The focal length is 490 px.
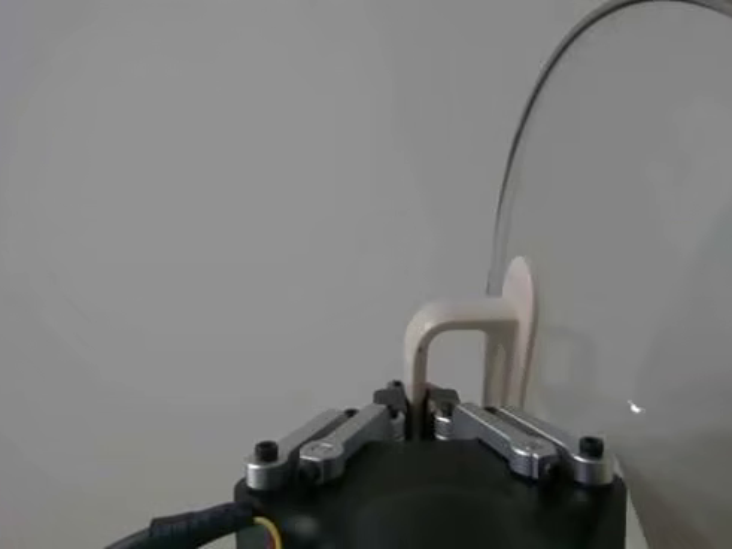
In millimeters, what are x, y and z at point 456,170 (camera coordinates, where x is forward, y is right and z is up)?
(561, 104, 118)

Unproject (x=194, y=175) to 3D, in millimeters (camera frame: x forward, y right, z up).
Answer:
(627, -215, 124)

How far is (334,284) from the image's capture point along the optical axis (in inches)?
25.25

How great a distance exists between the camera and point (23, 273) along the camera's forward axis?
0.711 metres

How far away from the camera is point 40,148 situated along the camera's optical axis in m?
0.646

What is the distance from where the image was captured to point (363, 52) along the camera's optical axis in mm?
542

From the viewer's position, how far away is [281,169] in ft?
1.976

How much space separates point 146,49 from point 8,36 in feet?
0.578

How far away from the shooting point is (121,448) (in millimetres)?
790

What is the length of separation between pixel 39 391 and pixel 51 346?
8.9 cm

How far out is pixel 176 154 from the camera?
62.2 cm

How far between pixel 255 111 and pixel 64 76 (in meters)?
0.242

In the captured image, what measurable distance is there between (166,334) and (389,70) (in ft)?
1.552

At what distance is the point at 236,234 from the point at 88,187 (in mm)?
205

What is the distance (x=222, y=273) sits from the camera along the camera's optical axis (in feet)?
2.188

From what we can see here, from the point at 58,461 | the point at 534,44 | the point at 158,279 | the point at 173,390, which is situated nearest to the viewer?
the point at 534,44

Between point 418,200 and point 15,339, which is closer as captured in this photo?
point 418,200

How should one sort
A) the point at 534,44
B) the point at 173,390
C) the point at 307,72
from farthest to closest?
the point at 173,390
the point at 307,72
the point at 534,44

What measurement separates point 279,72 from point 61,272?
1.383 ft

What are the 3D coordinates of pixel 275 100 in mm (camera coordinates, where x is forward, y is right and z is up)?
(575, -105, 200)

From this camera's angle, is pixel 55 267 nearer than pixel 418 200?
No

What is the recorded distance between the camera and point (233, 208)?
2.071ft

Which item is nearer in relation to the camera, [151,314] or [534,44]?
[534,44]
